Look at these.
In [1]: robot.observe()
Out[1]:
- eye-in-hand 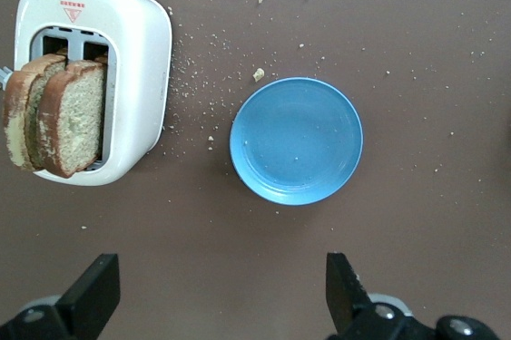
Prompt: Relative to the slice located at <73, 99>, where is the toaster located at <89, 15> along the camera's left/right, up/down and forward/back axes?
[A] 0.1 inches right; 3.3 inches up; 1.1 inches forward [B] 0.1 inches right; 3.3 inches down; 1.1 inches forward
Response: [A]

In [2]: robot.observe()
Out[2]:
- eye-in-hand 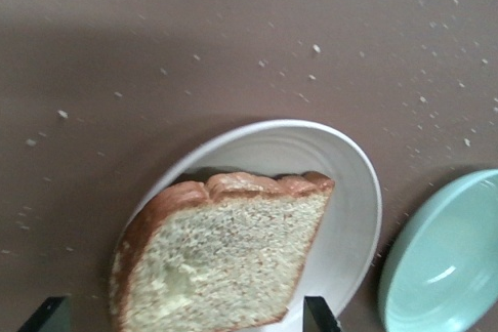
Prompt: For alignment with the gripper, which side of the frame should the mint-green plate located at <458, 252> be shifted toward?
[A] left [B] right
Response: [A]

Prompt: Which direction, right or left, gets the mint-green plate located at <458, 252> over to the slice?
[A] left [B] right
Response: [A]

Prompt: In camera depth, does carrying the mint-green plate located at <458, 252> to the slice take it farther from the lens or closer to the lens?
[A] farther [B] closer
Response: [B]

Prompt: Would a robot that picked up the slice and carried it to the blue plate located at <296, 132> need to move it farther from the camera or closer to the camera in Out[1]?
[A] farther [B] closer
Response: [A]

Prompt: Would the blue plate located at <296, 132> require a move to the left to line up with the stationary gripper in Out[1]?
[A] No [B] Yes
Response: [B]

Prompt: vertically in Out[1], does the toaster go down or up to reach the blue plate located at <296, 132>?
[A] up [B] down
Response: [B]

